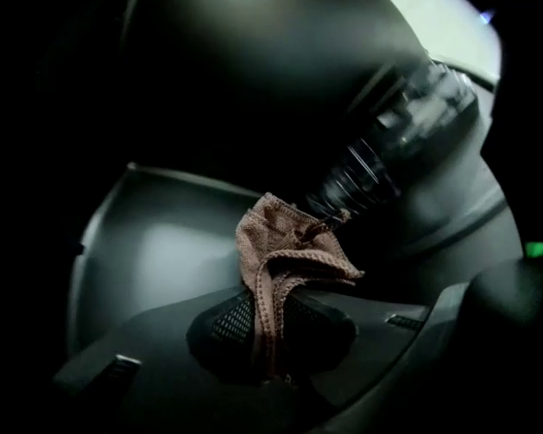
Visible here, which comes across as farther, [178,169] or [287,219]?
[178,169]

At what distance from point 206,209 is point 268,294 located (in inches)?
5.24

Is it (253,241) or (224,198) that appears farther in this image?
(224,198)

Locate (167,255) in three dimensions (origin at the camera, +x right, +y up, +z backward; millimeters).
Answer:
(-113, -43, -118)

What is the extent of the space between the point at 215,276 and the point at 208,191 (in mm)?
116

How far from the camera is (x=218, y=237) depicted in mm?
156

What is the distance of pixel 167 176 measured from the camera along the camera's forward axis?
15.5 centimetres

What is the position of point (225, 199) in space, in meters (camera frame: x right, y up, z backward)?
(-0.067, 0.025, -0.184)

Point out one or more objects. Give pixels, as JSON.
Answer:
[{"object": "brown cloth", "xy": [282, 246]}]

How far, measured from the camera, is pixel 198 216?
0.15 m

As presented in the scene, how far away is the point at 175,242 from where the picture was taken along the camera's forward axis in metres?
0.13

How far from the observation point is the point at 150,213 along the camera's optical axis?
0.13 metres

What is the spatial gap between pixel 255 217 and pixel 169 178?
151mm

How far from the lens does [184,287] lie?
11.2 centimetres

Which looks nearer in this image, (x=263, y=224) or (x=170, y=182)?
(x=263, y=224)

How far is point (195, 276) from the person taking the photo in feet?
0.40

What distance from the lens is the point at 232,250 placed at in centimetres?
15.6

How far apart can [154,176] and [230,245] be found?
0.497 feet
